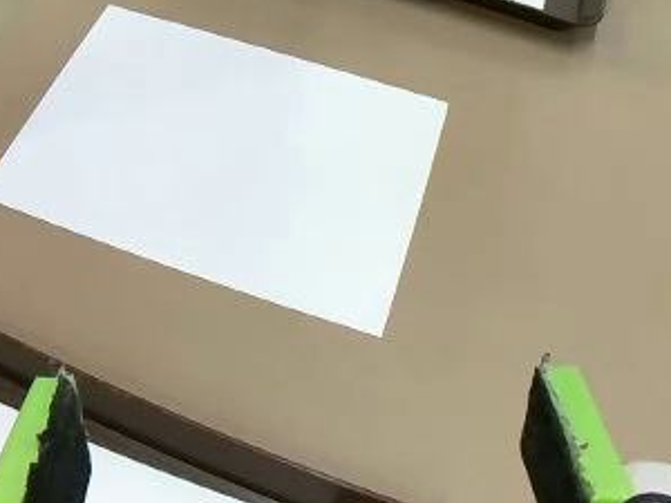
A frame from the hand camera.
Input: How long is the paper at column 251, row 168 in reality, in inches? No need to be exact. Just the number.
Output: 12
